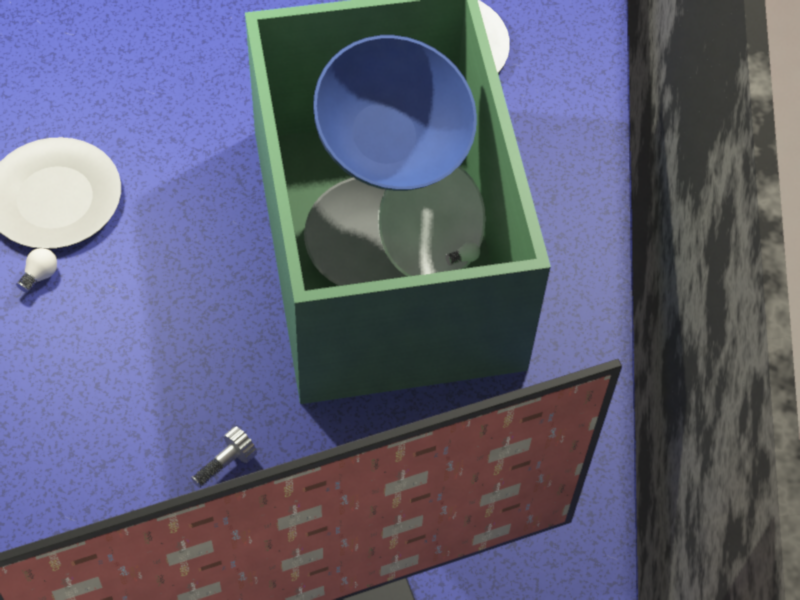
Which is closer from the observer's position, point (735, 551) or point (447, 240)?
point (735, 551)

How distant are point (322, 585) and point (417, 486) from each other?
17.7cm

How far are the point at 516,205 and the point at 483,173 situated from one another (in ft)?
0.555

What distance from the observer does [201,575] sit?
1263 millimetres

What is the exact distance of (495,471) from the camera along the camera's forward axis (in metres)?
1.300

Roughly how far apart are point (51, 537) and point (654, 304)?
920 mm

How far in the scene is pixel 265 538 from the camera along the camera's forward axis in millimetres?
1245

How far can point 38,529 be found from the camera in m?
1.615

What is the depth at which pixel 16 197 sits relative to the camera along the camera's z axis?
71.85 inches

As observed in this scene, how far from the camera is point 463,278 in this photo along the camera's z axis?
1.532 metres

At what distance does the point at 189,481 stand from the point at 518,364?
0.385 meters

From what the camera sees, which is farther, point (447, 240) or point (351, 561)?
point (447, 240)

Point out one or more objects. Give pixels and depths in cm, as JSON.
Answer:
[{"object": "bolt", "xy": [225, 457], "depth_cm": 163.5}, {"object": "bulb", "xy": [37, 268], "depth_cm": 174.6}]

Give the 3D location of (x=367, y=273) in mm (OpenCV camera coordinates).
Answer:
(-38, -31, 1782)

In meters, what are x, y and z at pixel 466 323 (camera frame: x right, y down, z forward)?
(0.070, 0.025, 1.611)

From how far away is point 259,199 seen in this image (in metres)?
1.840

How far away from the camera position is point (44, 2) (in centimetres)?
198.8

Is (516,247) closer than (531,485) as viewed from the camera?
No
